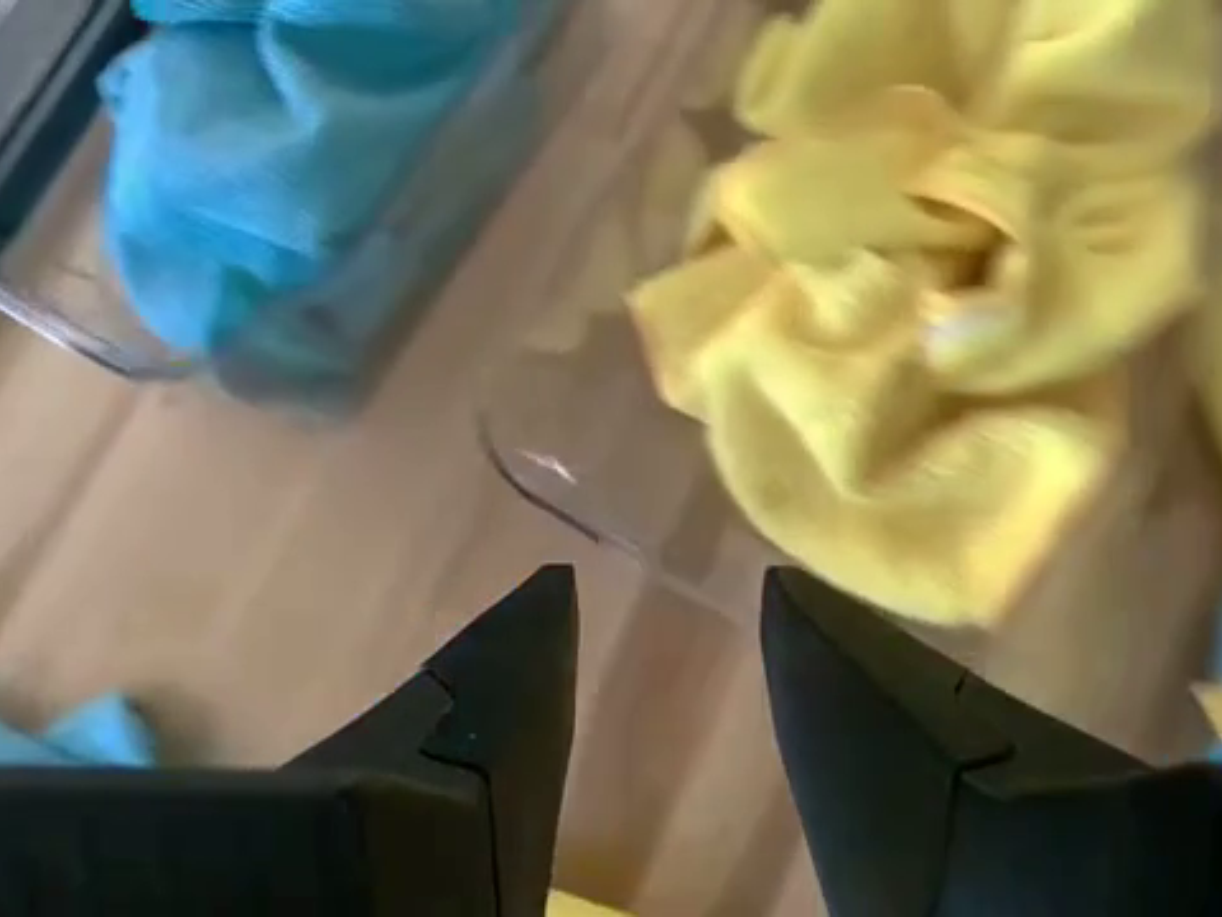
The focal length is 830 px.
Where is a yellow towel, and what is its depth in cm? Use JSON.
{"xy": [935, 271], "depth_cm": 24.1}
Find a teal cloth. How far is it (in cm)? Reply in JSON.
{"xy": [296, 105], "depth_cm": 24.8}
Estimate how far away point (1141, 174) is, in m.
0.263
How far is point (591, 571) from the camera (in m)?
0.303
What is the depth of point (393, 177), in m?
0.272
